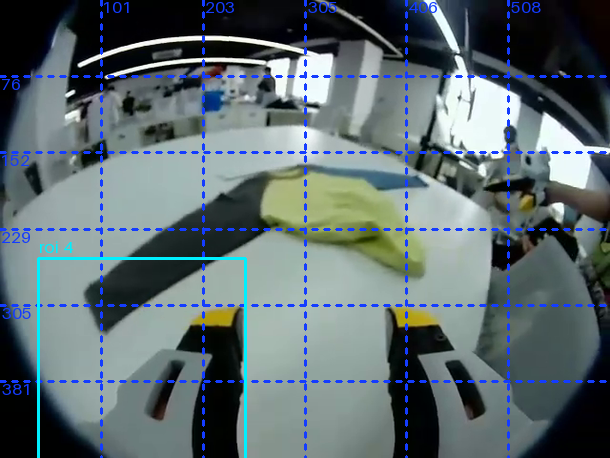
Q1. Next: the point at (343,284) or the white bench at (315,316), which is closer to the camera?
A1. the white bench at (315,316)

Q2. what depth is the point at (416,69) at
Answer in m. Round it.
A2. approx. 3.3 m

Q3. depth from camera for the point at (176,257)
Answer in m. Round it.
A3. approx. 0.2 m

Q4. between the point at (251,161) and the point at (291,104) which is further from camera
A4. the point at (291,104)

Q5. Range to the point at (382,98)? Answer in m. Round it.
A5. approx. 4.1 m

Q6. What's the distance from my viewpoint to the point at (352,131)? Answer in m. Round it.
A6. approx. 4.0 m

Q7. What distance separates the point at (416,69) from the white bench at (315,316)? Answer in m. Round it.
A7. approx. 5.4 m

